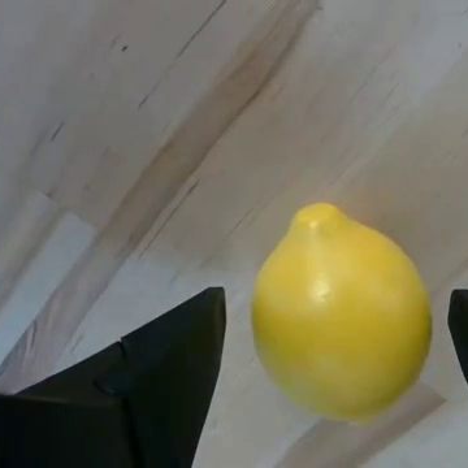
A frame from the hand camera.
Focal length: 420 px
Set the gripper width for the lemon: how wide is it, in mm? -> My estimate is 44 mm.
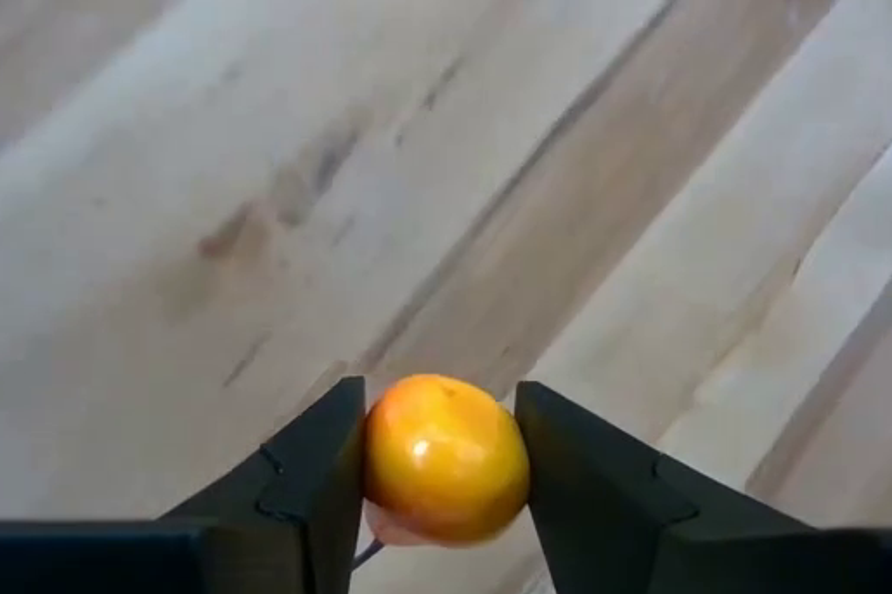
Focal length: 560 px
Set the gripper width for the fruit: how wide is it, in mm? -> My estimate is 27 mm.
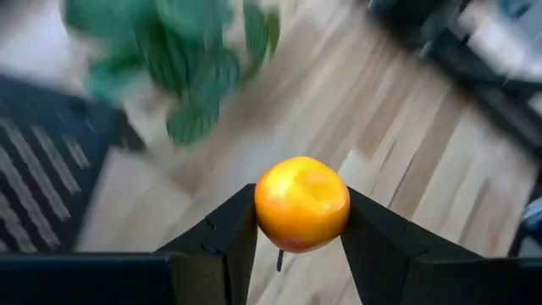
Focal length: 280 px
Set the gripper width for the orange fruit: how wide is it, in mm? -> My estimate is 32 mm.
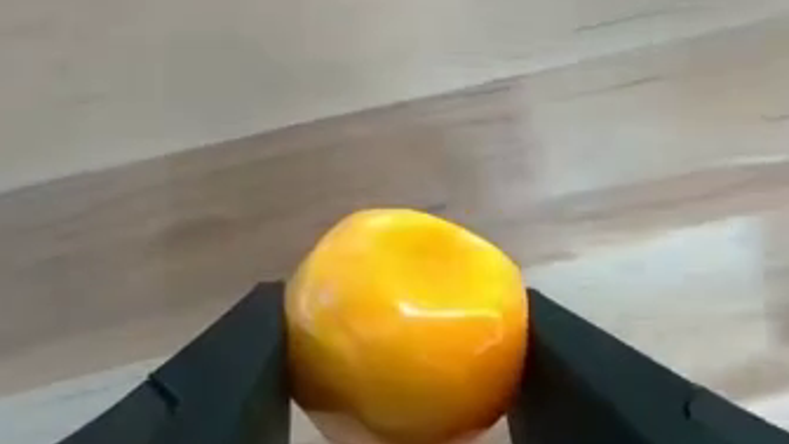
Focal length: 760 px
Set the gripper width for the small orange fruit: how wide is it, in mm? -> My estimate is 30 mm.
